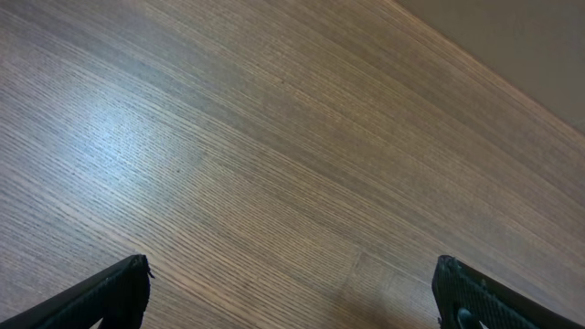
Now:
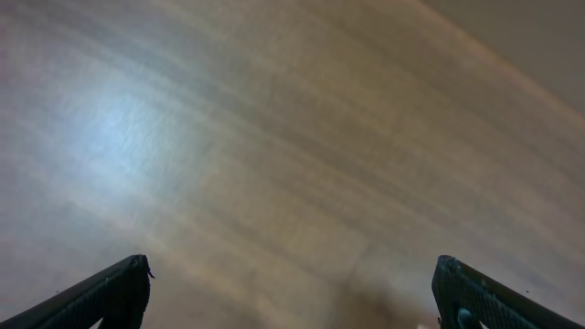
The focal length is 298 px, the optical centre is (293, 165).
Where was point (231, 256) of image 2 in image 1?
[224, 266]
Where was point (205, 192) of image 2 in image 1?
[197, 202]
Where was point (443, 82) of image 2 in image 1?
[435, 92]
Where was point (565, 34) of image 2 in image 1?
[552, 46]
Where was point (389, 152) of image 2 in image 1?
[382, 161]
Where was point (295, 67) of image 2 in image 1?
[288, 77]
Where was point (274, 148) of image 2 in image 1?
[267, 158]
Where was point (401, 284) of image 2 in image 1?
[394, 294]
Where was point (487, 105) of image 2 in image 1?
[478, 114]
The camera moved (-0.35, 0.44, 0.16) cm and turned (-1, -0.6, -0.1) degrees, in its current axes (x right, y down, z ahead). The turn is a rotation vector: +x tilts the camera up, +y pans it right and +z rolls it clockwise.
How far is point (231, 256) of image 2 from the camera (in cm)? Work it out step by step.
Match in image 1: (224, 266)
Lens distortion: small
Corrected for the turn = (224, 266) rotated by (1, 0.6, 0.1) degrees = (227, 260)
Disparity in x = 227 − 231 = -4 px, too small to triangulate
Depth ≈ 23.8 cm
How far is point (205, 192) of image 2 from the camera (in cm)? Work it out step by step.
Match in image 1: (197, 202)
Lens distortion: small
Corrected for the turn = (197, 202) rotated by (1, 0.6, 0.1) degrees = (201, 196)
Disparity in x = 201 − 205 = -4 px, too small to triangulate
Depth ≈ 24.4 cm
